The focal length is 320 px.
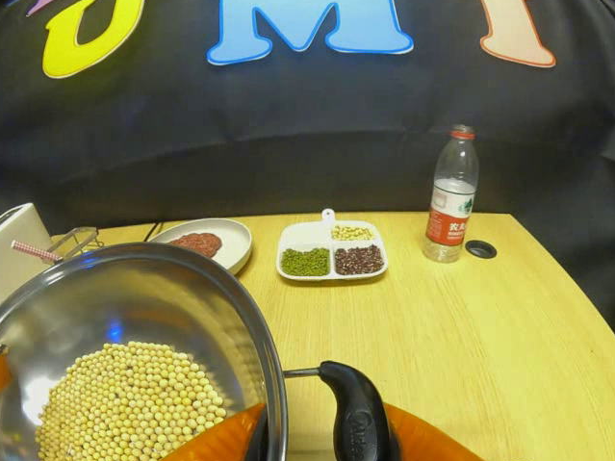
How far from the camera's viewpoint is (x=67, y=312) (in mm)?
192

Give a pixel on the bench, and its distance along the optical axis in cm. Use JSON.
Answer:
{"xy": [514, 360], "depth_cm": 25.4}

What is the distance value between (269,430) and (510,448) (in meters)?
0.24

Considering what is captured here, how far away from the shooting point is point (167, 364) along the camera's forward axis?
0.18m

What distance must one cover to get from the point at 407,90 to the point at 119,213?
0.63 meters

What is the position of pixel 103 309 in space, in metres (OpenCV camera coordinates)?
(-0.166, 0.064, 0.203)

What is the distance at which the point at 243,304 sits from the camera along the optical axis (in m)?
0.14

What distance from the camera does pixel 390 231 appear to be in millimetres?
521

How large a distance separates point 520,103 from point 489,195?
0.23 m

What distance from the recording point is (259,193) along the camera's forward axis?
57.4 centimetres

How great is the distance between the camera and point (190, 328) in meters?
0.19

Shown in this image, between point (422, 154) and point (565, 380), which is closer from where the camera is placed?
point (565, 380)

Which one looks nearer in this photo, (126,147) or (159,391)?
(159,391)

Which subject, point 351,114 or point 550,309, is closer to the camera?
point 550,309

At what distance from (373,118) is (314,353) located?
16.80 inches

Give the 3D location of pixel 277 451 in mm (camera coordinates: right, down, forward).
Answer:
(-11, 87, 82)

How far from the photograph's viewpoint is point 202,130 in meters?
0.51

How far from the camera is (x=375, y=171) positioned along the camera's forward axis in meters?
0.54
